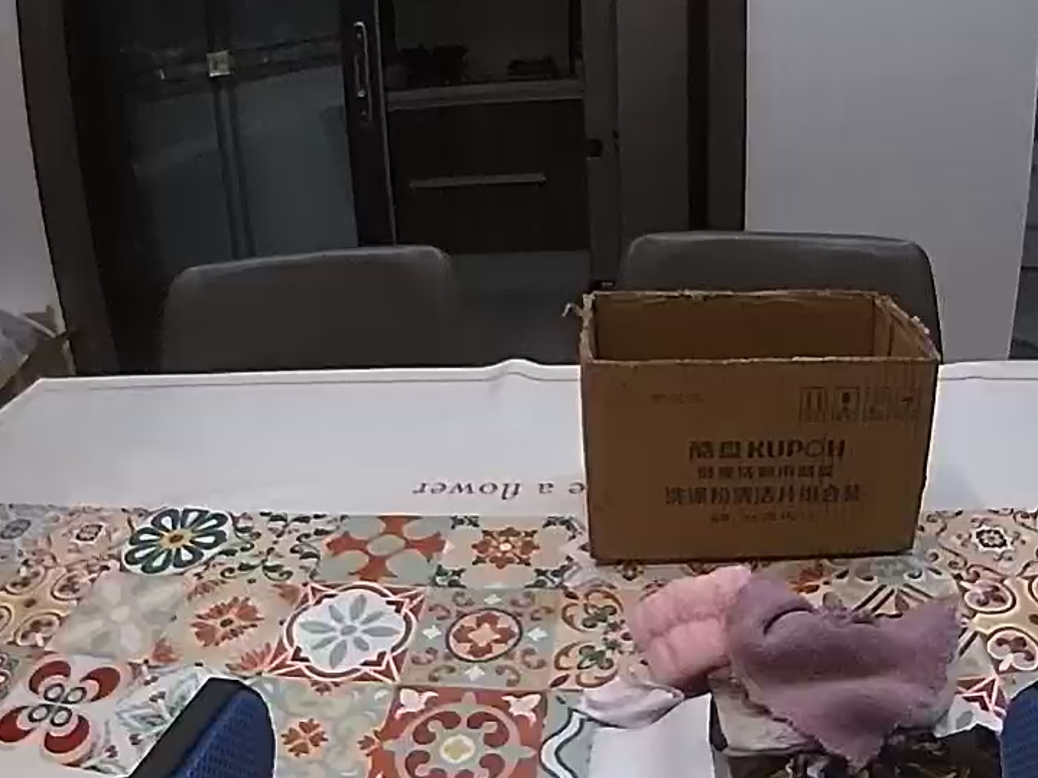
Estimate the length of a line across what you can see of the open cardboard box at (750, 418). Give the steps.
Physical span ≈ 22.9 cm
Opposite edges: (583, 417), (933, 420)
Span in the image = √((933 - 583)² + (420 - 417)²) = 350 px
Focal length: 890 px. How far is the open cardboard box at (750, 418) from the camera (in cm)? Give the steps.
Distance from the camera = focal length · physical span / span in the image = 890 · 22.9 / 350 = 58.2 cm
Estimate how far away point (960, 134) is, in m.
1.591
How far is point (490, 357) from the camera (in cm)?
284.0
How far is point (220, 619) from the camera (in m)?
0.556
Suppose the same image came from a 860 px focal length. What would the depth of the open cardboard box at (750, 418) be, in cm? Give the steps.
Distance from the camera = focal length · physical span / span in the image = 860 · 22.9 / 350 = 56.3 cm
